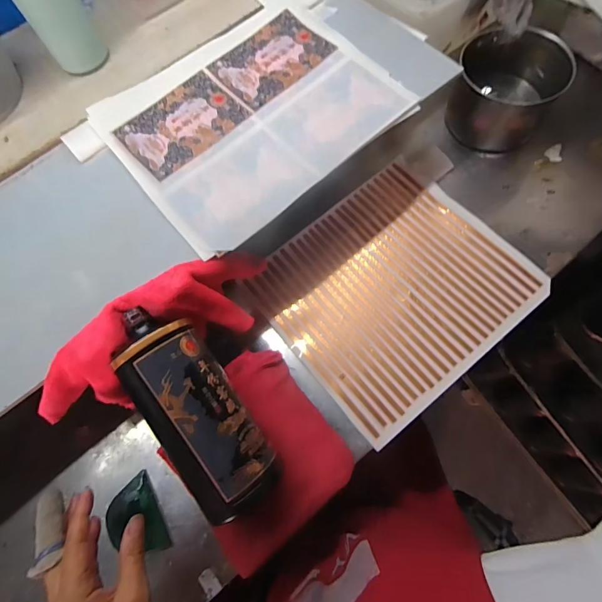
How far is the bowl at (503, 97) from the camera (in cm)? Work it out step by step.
Edges: (453, 83), (572, 82)
True span ~ 16.6 cm
Span in pixels = sqrt((572 - 453)**2 + (83 - 82)**2) = 119 px
Focal length ~ 370 px
Distance from the camera = focal length * true span / span in pixels = 370 * 16.6 / 119 = 51.6 cm
